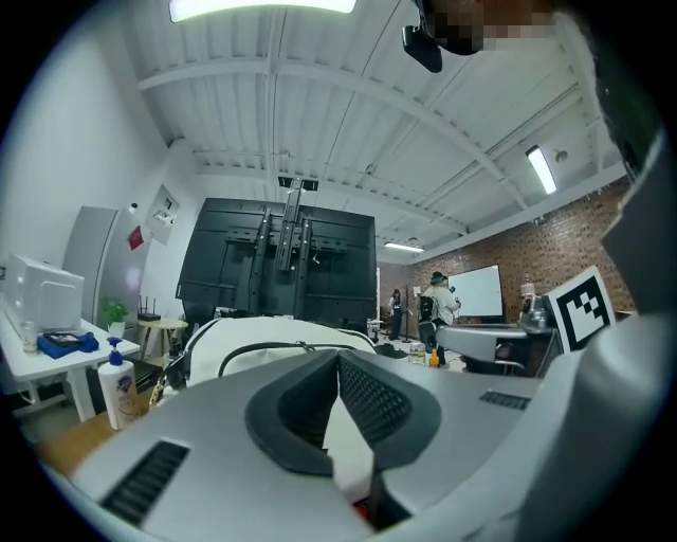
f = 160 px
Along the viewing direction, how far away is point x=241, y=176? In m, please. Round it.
2.00

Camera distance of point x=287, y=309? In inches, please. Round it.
31

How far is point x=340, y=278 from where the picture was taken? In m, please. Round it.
0.92

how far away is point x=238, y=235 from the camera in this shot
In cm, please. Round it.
78

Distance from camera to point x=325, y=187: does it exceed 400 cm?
nope

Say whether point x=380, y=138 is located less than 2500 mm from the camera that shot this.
yep

